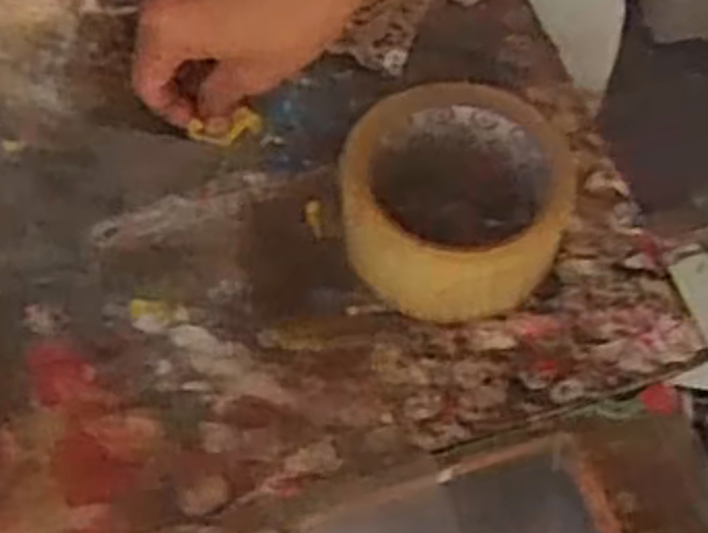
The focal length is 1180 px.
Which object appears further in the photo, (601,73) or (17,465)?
(601,73)

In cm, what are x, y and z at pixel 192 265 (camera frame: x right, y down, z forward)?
(-7.6, 0.0, 55.5)

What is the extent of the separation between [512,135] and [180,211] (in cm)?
16.2

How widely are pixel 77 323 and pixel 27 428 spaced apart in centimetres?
5.4

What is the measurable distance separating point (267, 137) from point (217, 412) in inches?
5.78

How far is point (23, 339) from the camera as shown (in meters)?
0.539

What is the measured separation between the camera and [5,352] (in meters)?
0.535

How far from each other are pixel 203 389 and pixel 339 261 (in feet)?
0.287

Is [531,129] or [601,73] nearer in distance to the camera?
[531,129]

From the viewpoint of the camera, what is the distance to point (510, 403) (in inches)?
20.63

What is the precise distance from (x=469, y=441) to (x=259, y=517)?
0.320ft

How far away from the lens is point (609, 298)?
0.547m

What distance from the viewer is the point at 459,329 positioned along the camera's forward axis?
0.539 metres

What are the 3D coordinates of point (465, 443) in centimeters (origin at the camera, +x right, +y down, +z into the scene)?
(4.9, 7.7, 51.8)

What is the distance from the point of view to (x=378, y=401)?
52.5 cm

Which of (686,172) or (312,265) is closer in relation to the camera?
(312,265)

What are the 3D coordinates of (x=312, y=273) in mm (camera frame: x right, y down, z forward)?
(-19, 3, 552)

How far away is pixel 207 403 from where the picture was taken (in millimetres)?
522

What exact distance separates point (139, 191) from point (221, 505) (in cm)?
16.2

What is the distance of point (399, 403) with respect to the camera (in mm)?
524

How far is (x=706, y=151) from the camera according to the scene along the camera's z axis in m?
0.962
